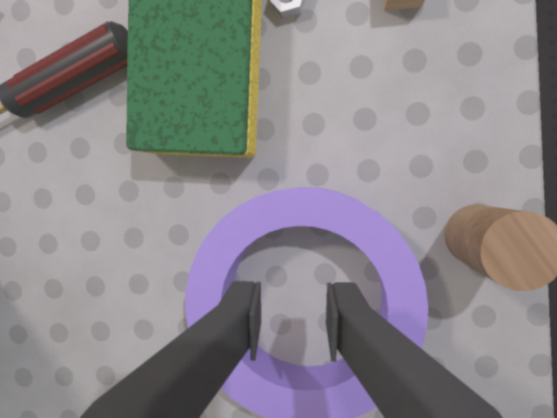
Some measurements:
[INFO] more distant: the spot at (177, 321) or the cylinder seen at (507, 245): spot at (177, 321)
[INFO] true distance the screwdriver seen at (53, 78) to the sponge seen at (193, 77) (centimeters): 7.3
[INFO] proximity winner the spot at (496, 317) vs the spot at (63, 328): spot at (496, 317)
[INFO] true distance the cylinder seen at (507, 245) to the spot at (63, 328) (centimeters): 22.6
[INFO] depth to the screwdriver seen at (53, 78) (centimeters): 18.9
